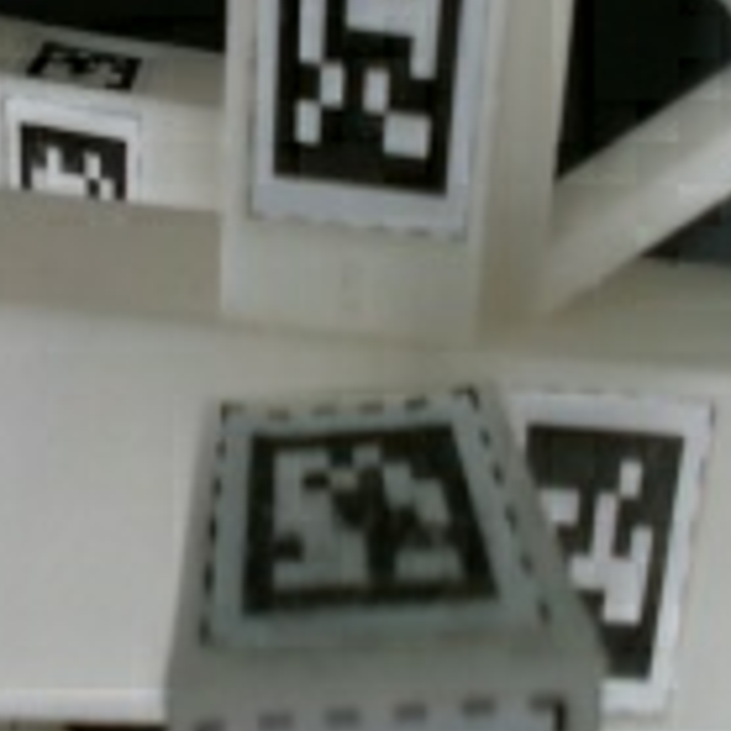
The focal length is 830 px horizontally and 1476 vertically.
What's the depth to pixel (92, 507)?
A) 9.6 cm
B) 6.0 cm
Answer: A
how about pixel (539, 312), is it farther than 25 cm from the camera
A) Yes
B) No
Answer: B
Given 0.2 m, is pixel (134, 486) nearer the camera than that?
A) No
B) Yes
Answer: B
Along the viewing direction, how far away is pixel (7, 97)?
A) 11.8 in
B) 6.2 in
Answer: B
